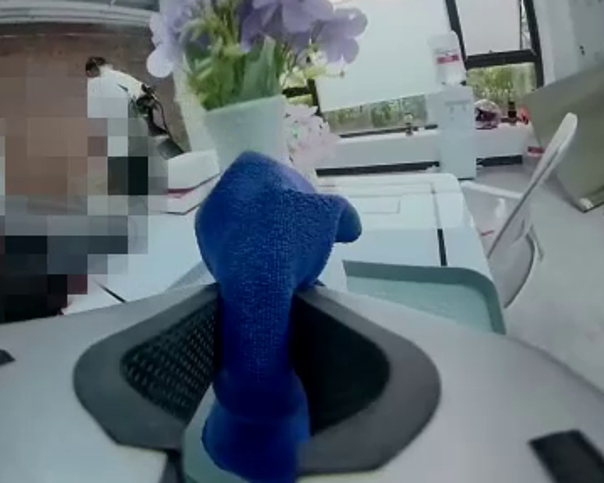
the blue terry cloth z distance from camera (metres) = 0.09
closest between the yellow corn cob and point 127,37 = not in this picture
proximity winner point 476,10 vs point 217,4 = point 217,4
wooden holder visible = false
